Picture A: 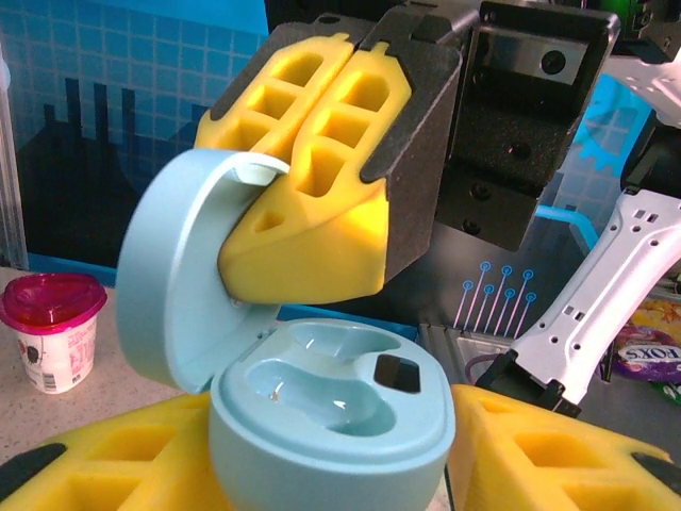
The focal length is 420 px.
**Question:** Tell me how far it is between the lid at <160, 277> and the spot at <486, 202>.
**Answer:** 100 mm.

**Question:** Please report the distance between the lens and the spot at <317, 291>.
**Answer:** 95 mm.

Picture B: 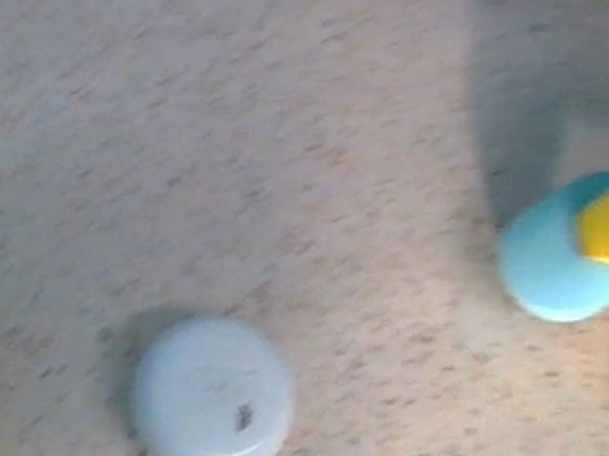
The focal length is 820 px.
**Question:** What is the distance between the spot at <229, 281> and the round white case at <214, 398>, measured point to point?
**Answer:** 52 mm.

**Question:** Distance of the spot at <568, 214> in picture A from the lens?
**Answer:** 638 mm.

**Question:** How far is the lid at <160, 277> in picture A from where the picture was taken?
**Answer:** 61 mm.

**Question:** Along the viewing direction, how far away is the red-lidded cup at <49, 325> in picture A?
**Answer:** 401 mm.

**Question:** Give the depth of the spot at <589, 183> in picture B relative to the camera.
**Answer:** 299 mm.

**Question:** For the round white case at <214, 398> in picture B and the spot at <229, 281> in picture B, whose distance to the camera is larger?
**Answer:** The spot at <229, 281> in picture B.

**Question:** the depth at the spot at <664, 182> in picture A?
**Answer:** 357 mm.

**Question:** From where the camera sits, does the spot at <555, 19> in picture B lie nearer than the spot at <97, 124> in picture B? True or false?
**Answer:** False.

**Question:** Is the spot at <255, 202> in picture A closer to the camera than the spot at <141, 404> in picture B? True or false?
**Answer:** True.

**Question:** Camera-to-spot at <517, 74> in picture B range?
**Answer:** 376 mm.

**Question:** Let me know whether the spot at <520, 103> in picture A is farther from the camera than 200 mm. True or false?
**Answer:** False.

